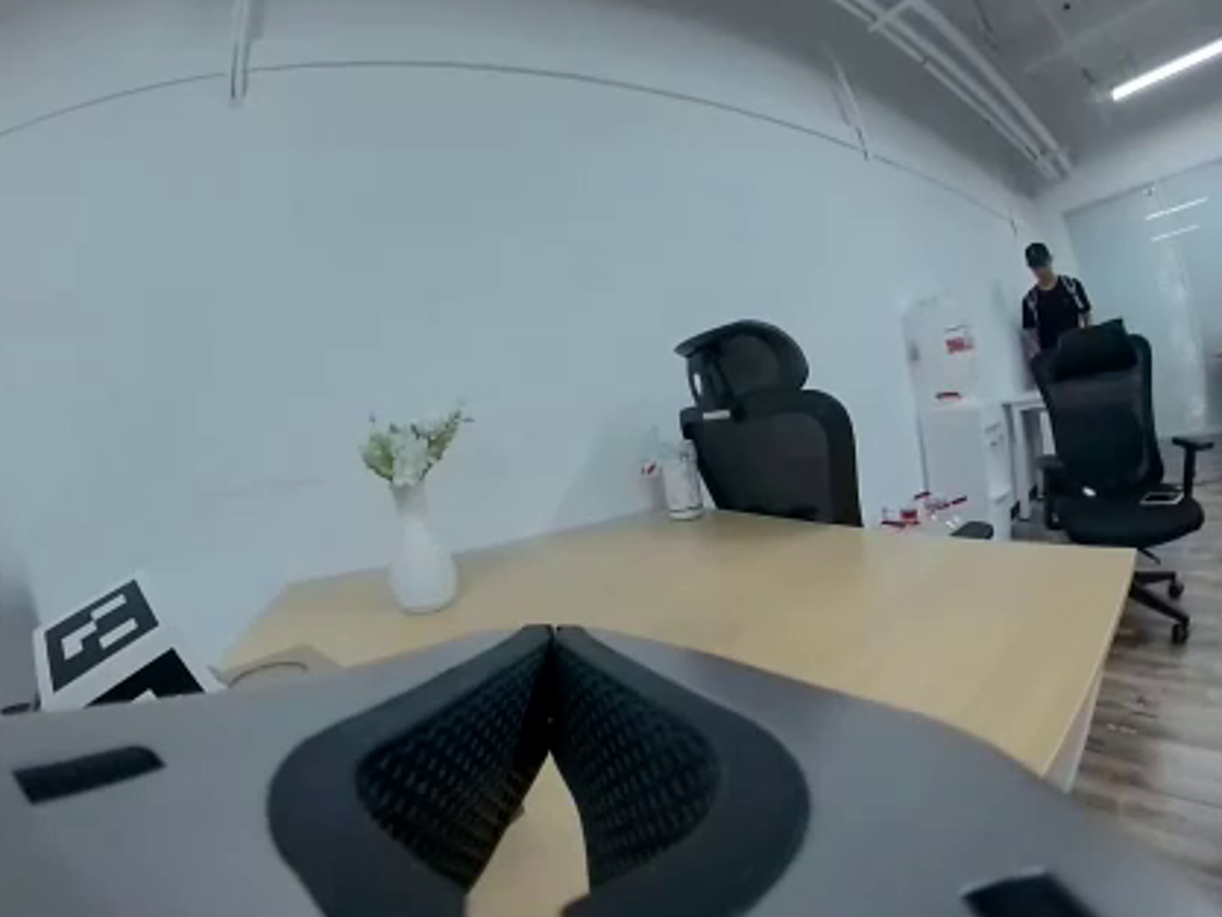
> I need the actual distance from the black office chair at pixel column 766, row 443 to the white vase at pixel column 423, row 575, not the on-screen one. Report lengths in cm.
66.7
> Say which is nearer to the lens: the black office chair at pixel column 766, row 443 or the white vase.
white vase
